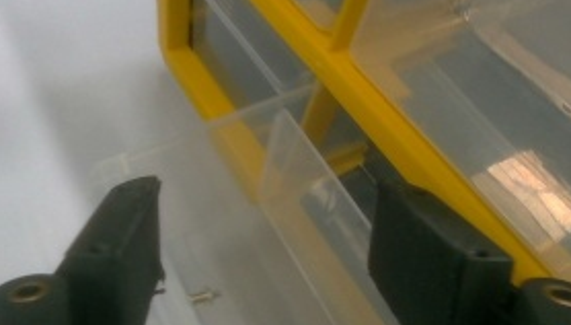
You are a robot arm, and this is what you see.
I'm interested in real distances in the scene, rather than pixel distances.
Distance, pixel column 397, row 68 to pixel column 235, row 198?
The real-world distance between pixel column 397, row 68 and pixel column 235, row 198 is approximately 13.9cm.

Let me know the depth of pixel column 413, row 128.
The distance from the camera to pixel column 413, row 128 is 15.3cm.

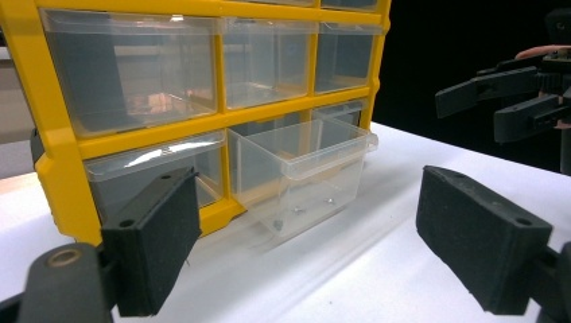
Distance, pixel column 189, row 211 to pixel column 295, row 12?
The real-world distance between pixel column 189, row 211 and pixel column 295, row 12 is approximately 24.5cm.

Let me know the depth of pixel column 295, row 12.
The distance from the camera to pixel column 295, row 12 is 27.5cm.

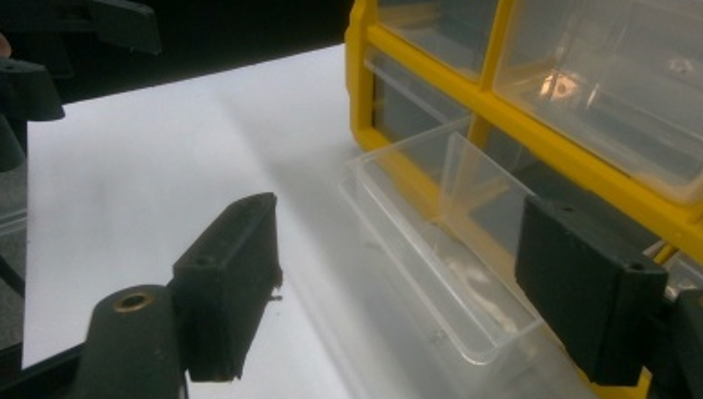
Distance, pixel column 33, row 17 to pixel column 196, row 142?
The real-world distance between pixel column 33, row 17 and pixel column 196, row 142 is approximately 18.3cm.

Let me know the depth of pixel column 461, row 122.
The distance from the camera to pixel column 461, row 122 is 23.3cm.

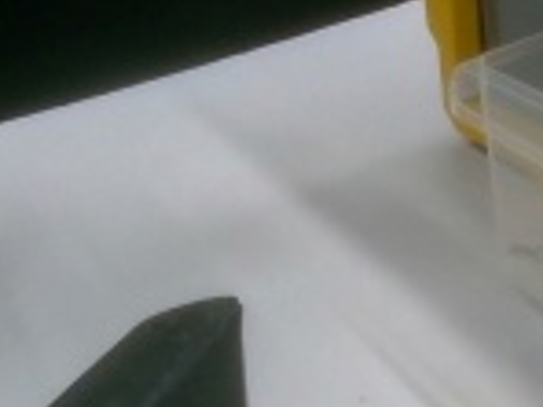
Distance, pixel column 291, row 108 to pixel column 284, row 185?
The real-world distance between pixel column 291, row 108 and pixel column 284, row 185 is approximately 9.0cm.

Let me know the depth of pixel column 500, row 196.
The distance from the camera to pixel column 500, row 196 is 25.4cm.

